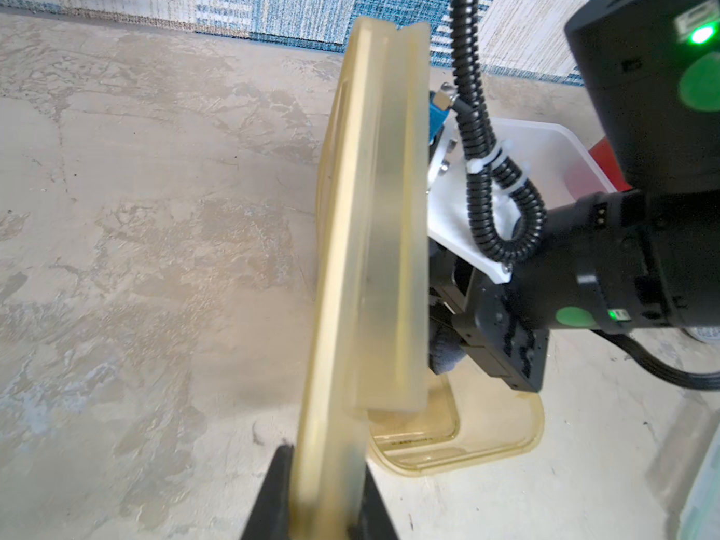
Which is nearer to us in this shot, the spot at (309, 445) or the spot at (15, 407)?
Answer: the spot at (309, 445)
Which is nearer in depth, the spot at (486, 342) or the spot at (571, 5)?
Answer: the spot at (486, 342)
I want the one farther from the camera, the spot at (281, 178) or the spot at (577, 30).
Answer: the spot at (281, 178)
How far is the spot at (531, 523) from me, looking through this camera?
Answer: 25.3 cm
